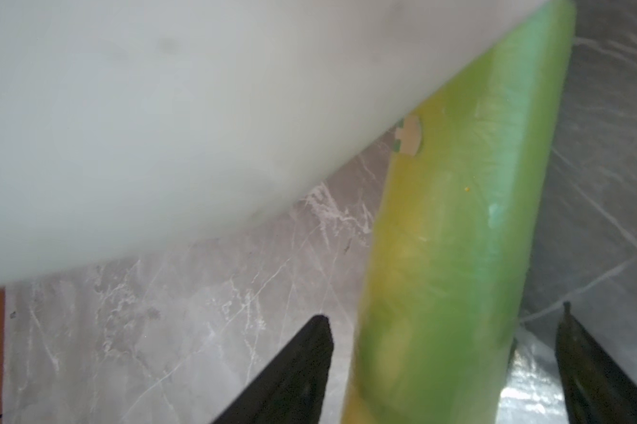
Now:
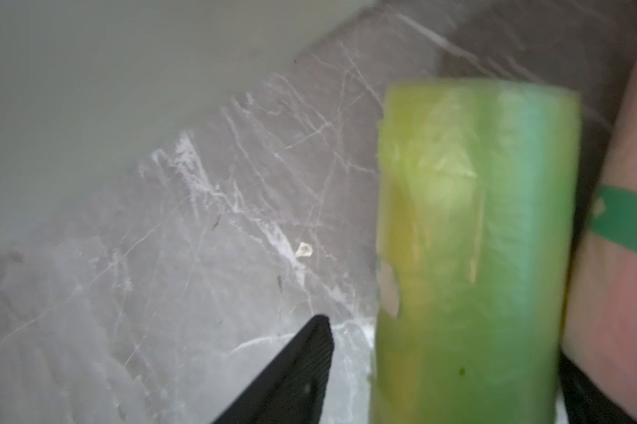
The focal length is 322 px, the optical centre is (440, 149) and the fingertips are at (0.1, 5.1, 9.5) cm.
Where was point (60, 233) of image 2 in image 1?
[195, 282]
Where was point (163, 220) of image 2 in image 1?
[294, 253]
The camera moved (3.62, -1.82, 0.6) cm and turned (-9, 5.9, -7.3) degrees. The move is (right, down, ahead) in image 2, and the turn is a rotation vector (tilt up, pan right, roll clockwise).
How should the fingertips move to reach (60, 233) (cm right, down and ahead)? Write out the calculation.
Match in image 1: (195, 282)
Lens distortion: small
Corrected for the turn = (195, 282) rotated by (9, -5.9, 7.3) degrees = (138, 200)
Disparity in x = 138 - 60 = 78 px
Pixels from centre = 138 - 440 = -302 px
Depth = (focal length × move right - pixels from centre × move ahead) / disparity = (322 × 3.62 - (-302) × 0.6) / 78 = (1165.64 - (-181.2)) / 78 = 1346.84 / 78 = 17.3 cm
Right of the camera ≈ -20.5 cm
Down from the camera ≈ 4.2 cm
Offset = (right, down, depth) - fingertips = (-20.5, 4.2, 17.3) - (0.1, 5.1, 9.5) = (-20.6, -0.9, 7.8) cm
Is that point where the fingertips would close? no
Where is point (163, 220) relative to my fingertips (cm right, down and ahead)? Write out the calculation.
Match in image 1: (294, 253)
Lens distortion: small
Corrected for the turn = (294, 253) rotated by (9, -5.9, 7.3) degrees = (248, 182)
Disparity in x = 248 - 163 = 85 px
Pixels from centre = 248 - 440 = -192 px
Depth = (focal length × move right - pixels from centre × move ahead) / disparity = (322 × 3.62 - (-192) × 0.6) / 85 = (1165.64 - (-115.2)) / 85 = 1280.84 / 85 = 15.1 cm
Right of the camera ≈ -13.0 cm
Down from the camera ≈ 3.1 cm
Offset = (right, down, depth) - fingertips = (-13.0, 3.1, 15.1) - (0.1, 5.1, 9.5) = (-13.1, -2.0, 5.6) cm
Is that point where the fingertips would close? no
